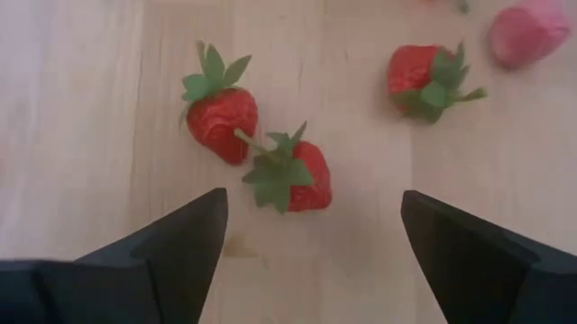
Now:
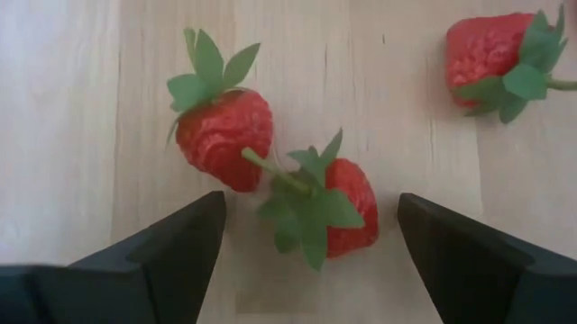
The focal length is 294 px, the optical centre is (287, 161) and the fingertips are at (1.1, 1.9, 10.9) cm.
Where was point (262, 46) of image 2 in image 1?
[253, 57]
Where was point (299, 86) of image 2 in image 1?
[279, 89]
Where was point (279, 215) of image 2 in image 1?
[258, 180]
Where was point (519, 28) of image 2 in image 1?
[430, 57]
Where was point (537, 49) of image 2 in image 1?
[443, 72]
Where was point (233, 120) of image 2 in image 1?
[229, 109]
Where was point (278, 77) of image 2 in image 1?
[263, 81]
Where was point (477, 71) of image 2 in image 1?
[404, 85]
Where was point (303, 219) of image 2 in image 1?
[274, 181]
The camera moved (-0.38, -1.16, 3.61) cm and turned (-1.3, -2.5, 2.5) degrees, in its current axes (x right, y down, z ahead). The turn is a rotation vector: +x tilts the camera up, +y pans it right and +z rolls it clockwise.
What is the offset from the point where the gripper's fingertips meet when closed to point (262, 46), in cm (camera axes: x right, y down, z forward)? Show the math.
In image 1: (253, 57)
Lens distortion: small
With the camera's turn undone = (253, 57) rotated by (1.3, 2.5, -2.5) degrees = (261, 51)
Shift in y = 51 - 46 = 5 px, too small to triangulate
Estimated depth ≈ 11.8 cm
Right of the camera = (x - centre x) · depth / focal length = (262 - 287) · 11.8 / 294 = -1.0 cm
Down from the camera = (y - centre y) · depth / focal length = (46 - 161) · 11.8 / 294 = -4.6 cm
From the fingertips = (right, down, depth) - fingertips = (-1.0, -4.6, 11.8) - (1.1, 1.9, 10.9) = (-2.1, -6.5, 0.9) cm
If I closed now, would that point be between the fingertips? no
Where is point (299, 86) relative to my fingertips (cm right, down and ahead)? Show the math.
In image 1: (279, 89)
Lens distortion: small
With the camera's turn undone = (279, 89) rotated by (1.3, 2.5, -2.5) degrees = (289, 82)
Shift in x = 289 - 299 = -10 px
Pixels from centre = 289 - 287 = 2 px
Depth = (focal length · move right - pixels from centre · move ahead) / shift = (294 · (-0.38) - 2 · 3.61) / (-10) = (-111.72 - 7.22) / (-10) = -118.94 / (-10) = 11.9 cm
Right of the camera = (x - centre x) · depth / focal length = (299 - 287) · 11.9 / 294 = 0.5 cm
Down from the camera = (y - centre y) · depth / focal length = (86 - 161) · 11.9 / 294 = -3.0 cm
From the fingertips = (right, down, depth) - fingertips = (0.5, -3.0, 11.9) - (1.1, 1.9, 10.9) = (-0.6, -4.9, 1.0) cm
If I closed now, would that point be between the fingertips? no
